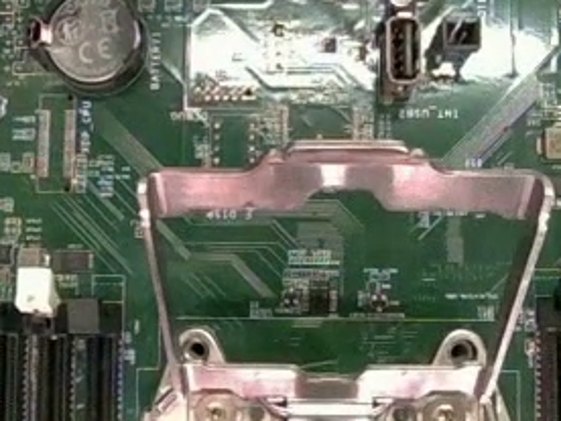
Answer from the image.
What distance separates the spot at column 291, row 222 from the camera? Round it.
0.17 m
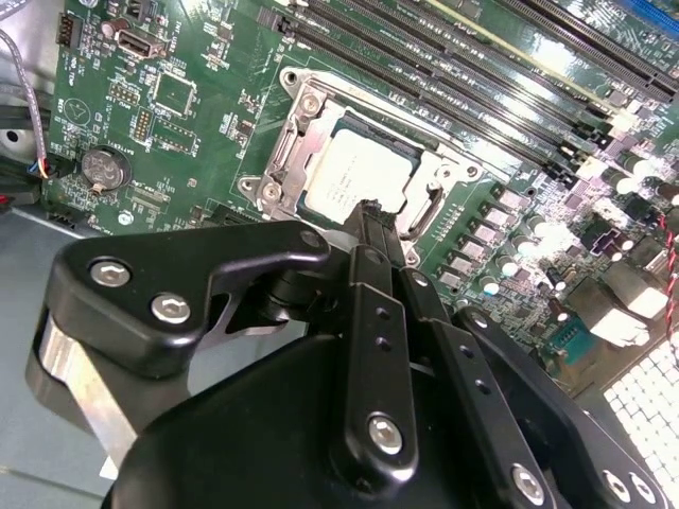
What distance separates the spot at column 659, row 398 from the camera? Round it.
0.19 m
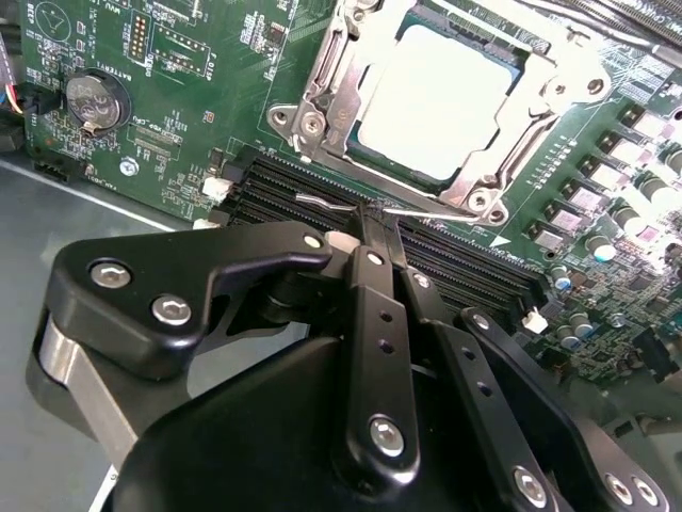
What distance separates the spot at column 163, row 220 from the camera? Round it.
0.19 m
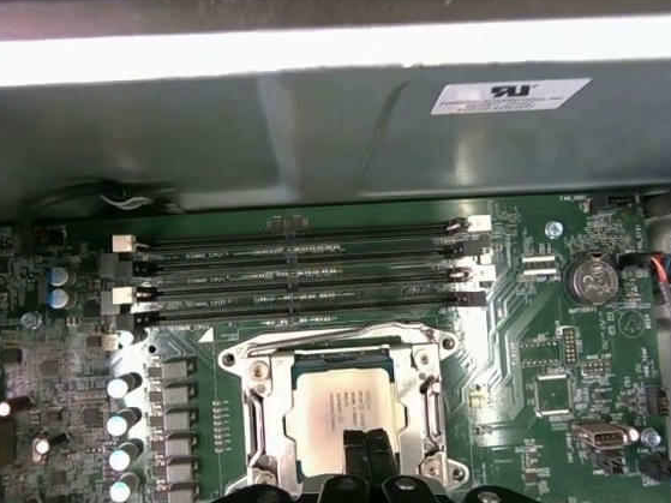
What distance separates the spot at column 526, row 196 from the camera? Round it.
0.21 m
